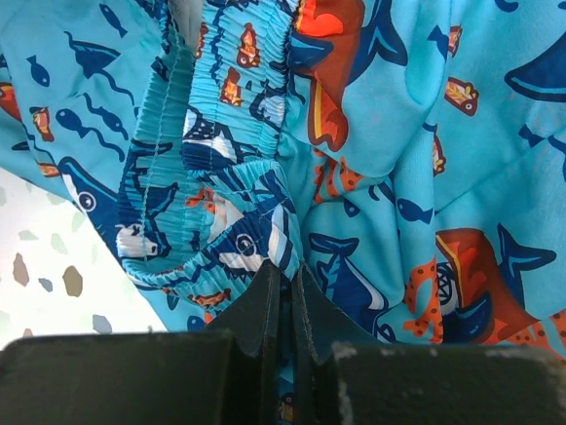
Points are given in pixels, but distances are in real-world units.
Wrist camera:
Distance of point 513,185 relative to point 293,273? 3.1 in
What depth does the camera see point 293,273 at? 5.1 in
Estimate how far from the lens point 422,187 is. 5.4 in
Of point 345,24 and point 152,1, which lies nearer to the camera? Point 345,24
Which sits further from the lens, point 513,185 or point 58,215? Point 58,215
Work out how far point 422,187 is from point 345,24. 2.4 in
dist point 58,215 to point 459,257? 8.8 in
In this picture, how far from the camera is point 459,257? 5.6 in
